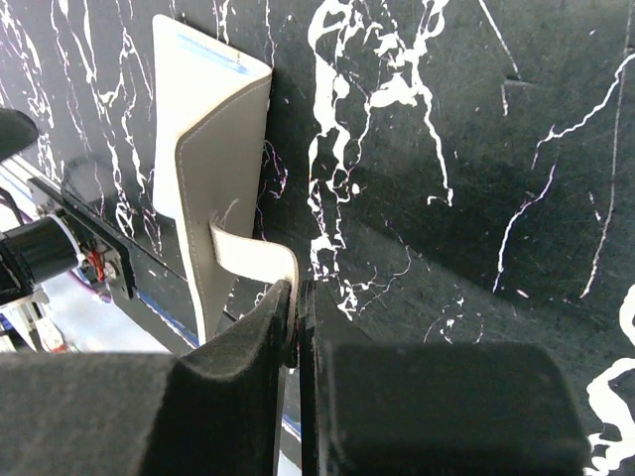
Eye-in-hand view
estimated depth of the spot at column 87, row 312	56.7 centimetres
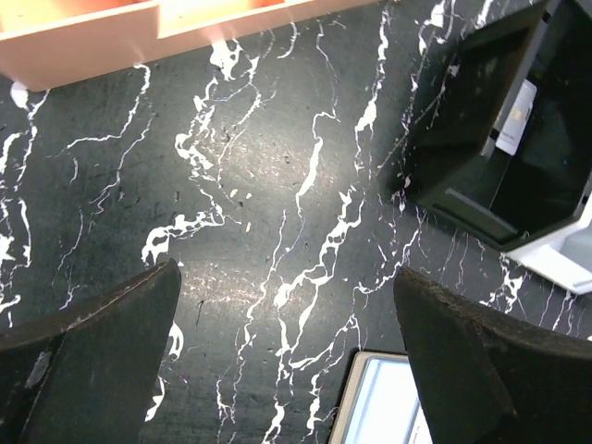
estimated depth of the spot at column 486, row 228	30.9 centimetres
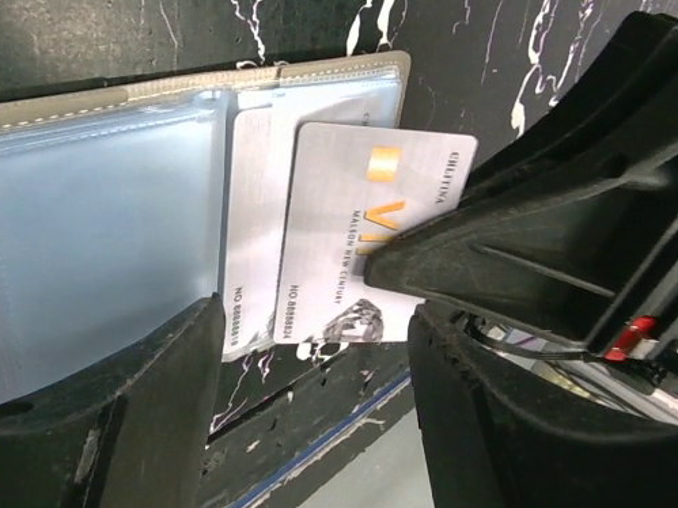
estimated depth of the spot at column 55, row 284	11.4 centimetres
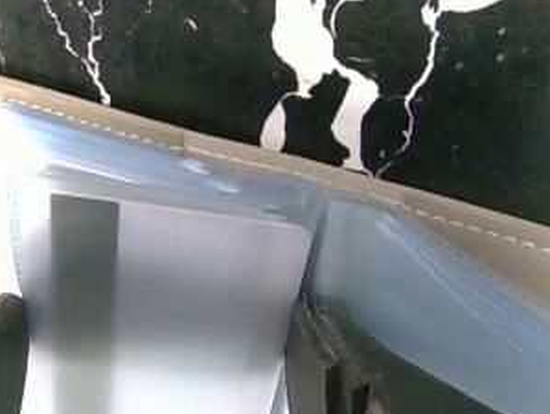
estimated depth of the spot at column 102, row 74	14.5 centimetres
